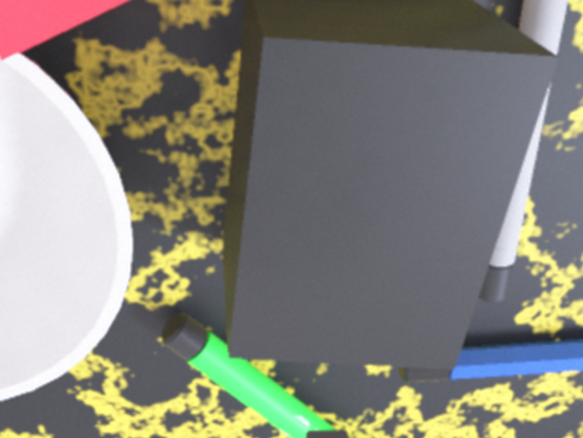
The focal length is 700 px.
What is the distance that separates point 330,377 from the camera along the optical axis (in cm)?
21.3

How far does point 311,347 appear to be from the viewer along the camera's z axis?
147 millimetres

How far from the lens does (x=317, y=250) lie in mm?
136

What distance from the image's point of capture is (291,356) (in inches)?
5.82

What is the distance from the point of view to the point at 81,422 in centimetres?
21.1

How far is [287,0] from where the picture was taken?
14.1cm

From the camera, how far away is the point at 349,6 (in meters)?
0.141

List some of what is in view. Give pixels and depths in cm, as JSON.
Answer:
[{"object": "block", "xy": [371, 172], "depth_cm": 12.9}, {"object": "pen", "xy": [252, 386], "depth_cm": 19.8}]
